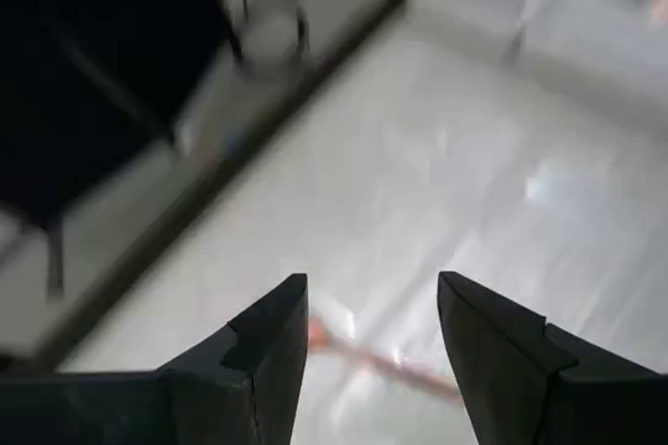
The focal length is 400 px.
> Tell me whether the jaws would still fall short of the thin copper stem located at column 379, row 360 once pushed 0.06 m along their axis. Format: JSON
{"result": true}
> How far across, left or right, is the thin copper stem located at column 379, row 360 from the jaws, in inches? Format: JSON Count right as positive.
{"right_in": 0.7}
